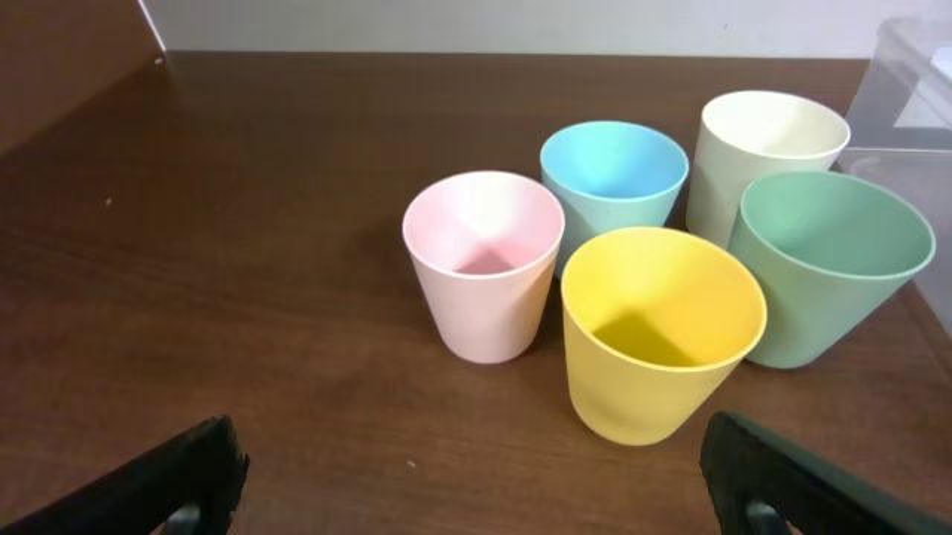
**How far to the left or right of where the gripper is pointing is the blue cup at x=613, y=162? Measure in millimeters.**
82 mm to the right.

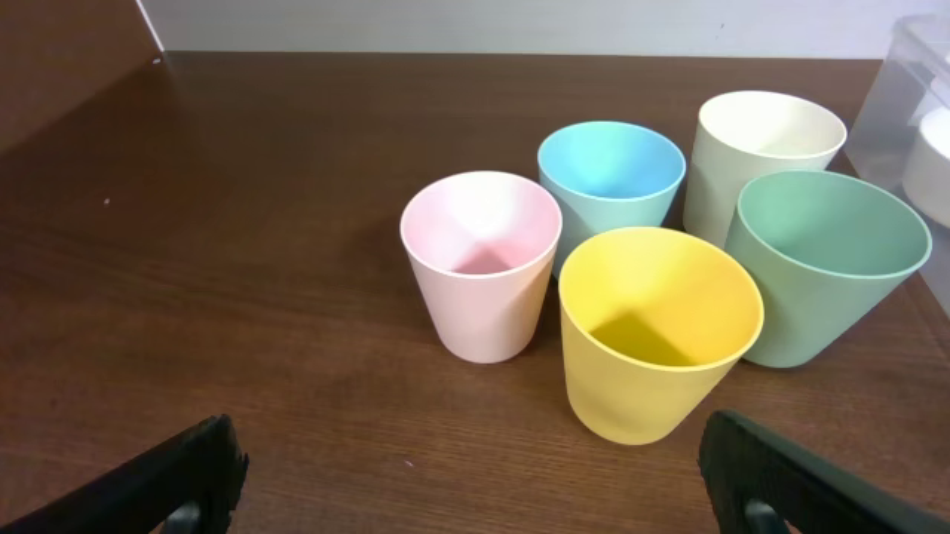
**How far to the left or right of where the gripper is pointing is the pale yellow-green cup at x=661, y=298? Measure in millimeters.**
89 mm to the right.

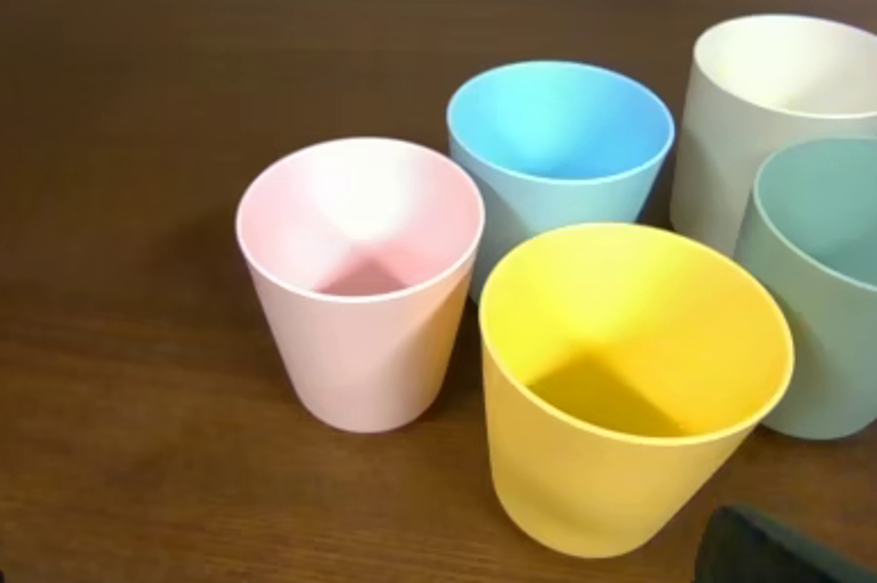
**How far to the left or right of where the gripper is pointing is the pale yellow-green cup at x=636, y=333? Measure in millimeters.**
89 mm to the right.

